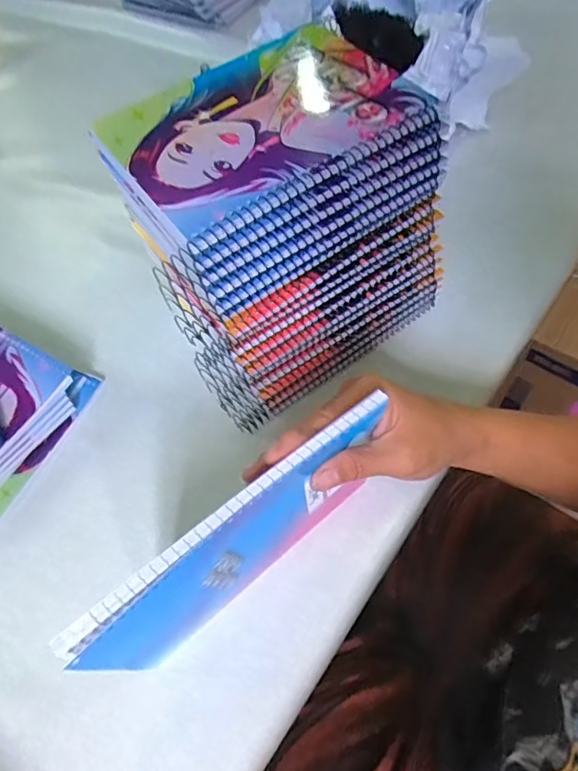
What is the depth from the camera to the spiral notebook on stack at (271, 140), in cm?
34.8
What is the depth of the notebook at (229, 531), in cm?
30.2
